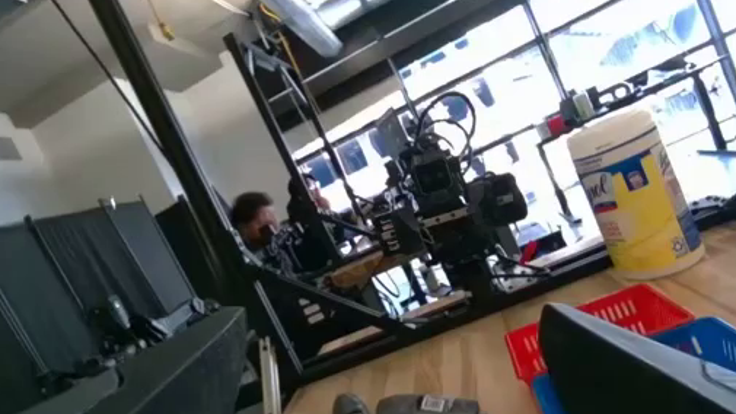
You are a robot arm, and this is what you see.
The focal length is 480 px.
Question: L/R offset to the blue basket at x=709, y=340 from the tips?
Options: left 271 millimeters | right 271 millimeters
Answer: right 271 millimeters

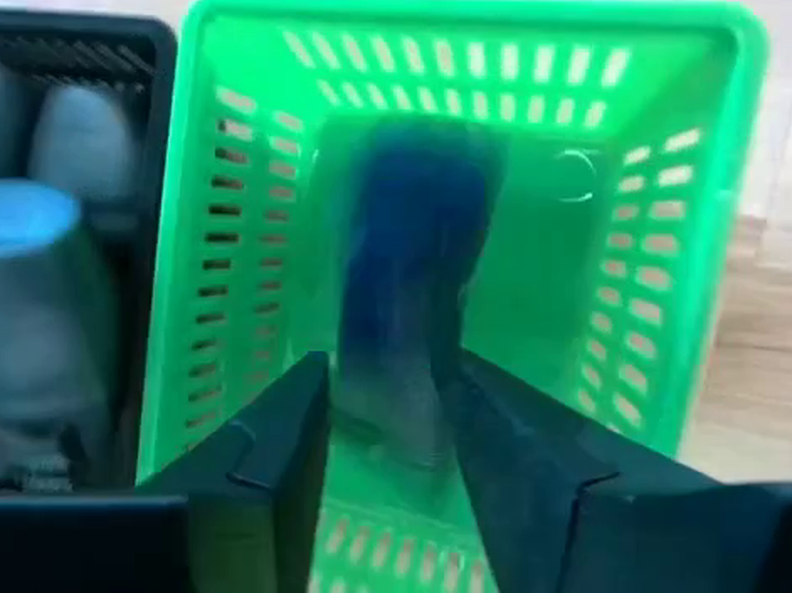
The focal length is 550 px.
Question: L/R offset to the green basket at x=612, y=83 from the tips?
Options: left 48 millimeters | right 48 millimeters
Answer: right 48 millimeters

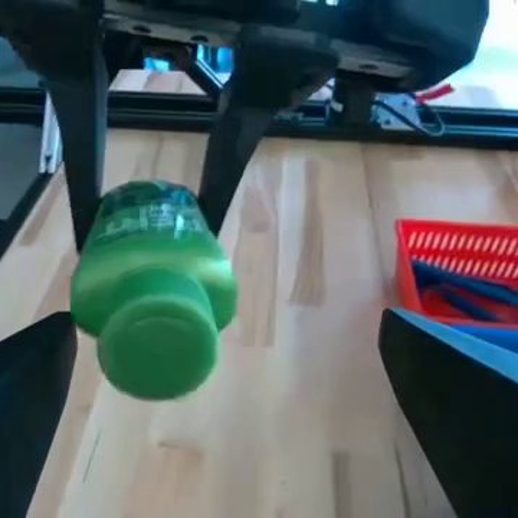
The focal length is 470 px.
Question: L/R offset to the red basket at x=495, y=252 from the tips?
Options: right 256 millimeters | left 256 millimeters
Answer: right 256 millimeters

